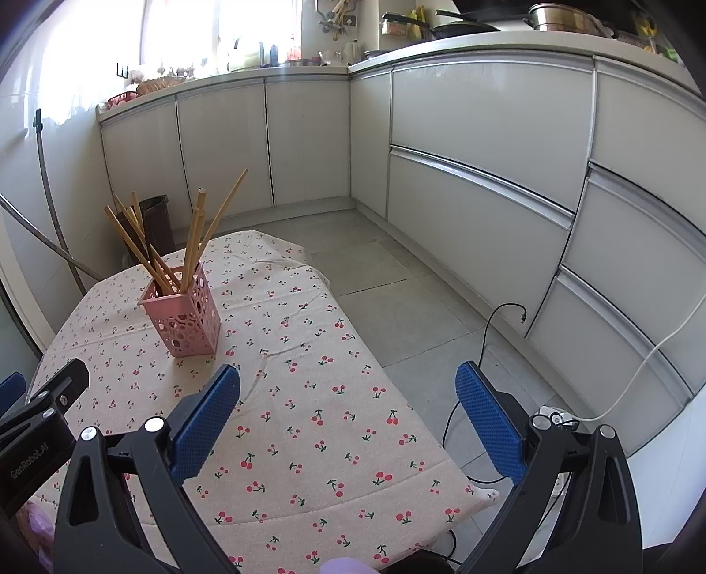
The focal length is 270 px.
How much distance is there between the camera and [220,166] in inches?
40.84

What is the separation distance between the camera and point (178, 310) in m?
0.27

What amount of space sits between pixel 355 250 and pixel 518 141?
2.431 feet

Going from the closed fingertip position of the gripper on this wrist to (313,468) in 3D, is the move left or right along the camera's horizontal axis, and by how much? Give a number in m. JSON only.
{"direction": "left", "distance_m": 0.033}

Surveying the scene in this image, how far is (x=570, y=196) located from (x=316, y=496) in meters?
0.60

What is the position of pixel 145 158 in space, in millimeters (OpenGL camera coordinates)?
(-899, 592, -849)

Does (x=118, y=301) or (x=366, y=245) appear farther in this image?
(x=366, y=245)

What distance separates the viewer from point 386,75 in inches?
29.96

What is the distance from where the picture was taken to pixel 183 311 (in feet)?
0.89

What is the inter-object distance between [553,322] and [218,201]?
1343 mm

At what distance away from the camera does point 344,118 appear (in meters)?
1.12

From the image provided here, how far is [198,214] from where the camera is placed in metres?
0.21

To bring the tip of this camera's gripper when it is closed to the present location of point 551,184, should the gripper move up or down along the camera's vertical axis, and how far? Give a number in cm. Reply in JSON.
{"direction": "up", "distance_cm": 24.9}

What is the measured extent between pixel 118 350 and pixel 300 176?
1.13 meters

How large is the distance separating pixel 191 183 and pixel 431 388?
1235 mm

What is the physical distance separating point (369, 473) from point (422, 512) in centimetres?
6.4

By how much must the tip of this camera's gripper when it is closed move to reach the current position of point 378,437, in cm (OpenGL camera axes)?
(2.8, -10.5, -10.9)

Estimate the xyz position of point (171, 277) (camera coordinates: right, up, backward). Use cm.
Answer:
(-23.6, 1.9, -30.8)

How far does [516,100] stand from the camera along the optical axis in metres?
0.38

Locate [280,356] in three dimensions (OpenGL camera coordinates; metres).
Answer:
(-0.083, -0.080, -0.321)

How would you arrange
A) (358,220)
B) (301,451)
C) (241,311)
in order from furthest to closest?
(358,220) > (241,311) > (301,451)

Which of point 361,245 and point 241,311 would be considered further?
point 361,245

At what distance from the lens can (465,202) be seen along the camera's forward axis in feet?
2.15

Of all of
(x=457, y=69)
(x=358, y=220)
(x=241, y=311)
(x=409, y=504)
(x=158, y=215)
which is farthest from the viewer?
(x=358, y=220)

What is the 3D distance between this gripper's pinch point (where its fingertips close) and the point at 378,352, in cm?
55.2

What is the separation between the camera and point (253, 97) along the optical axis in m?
0.91
